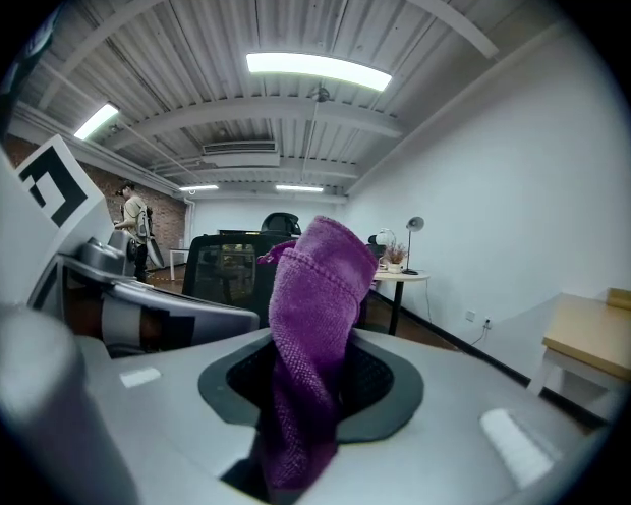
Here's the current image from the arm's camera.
Q1. What's the 3D distance the spot at pixel x=431, y=139 to the spot at pixel x=350, y=143? A rough figure will do. Say it as you would aloud.
A1. one hundred fifty-nine centimetres

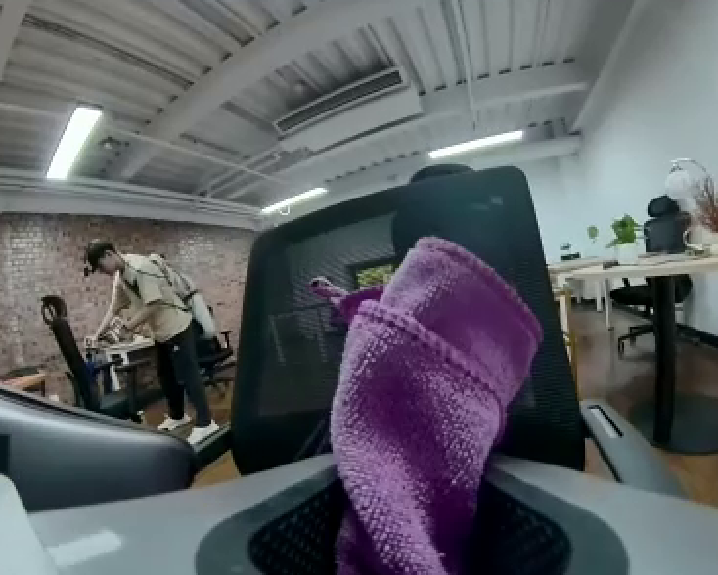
Q2. What's the 3D distance the spot at pixel x=589, y=347 to the spot at pixel x=447, y=55? A rough figure will do. Say it as you would aloud.
A2. three hundred eight centimetres

